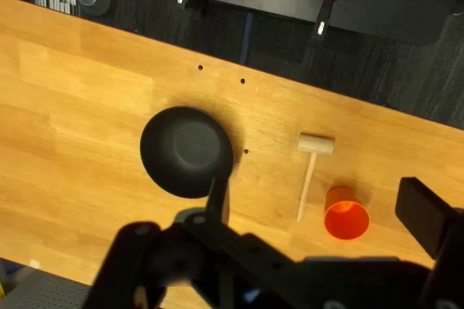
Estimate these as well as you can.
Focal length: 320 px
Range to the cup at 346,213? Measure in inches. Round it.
24 in.
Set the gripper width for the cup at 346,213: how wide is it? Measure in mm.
80 mm.
